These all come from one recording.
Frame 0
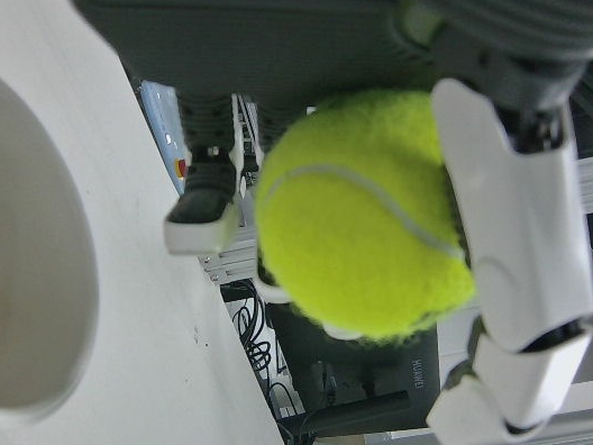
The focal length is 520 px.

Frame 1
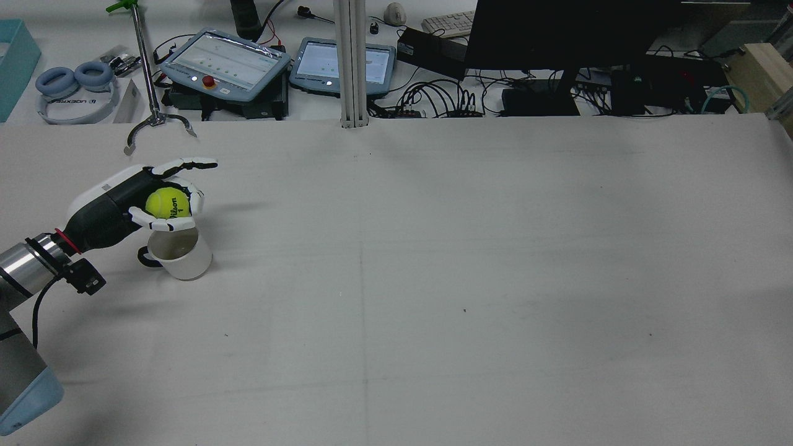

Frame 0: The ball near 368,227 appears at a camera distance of four inches.
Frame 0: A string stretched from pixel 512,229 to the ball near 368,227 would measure one inch.
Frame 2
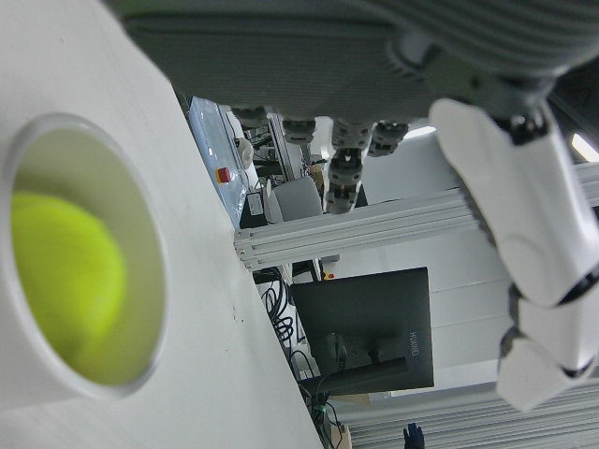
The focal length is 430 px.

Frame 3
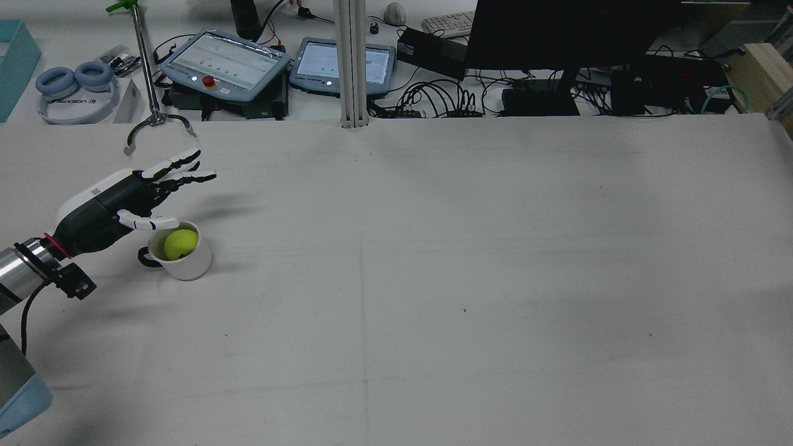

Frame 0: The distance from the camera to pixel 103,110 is seventeen inches.
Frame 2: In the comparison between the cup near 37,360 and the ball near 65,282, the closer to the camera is the cup.
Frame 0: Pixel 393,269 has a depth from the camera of four inches.
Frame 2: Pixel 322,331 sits forty-four inches from the camera.
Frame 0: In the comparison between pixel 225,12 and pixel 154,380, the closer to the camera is pixel 225,12.
